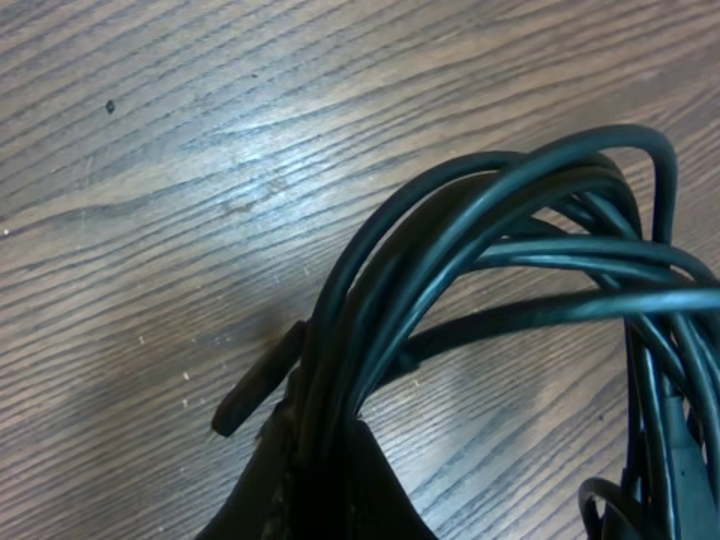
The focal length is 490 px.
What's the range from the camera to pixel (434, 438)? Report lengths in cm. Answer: Around 22.0 centimetres
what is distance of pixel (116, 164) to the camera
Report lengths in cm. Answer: Around 18.6 centimetres
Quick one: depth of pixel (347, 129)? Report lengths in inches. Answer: Around 8.3 inches
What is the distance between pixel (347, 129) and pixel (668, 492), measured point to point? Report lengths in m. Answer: Around 0.165 metres
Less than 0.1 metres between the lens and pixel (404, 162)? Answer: No
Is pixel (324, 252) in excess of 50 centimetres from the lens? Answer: No
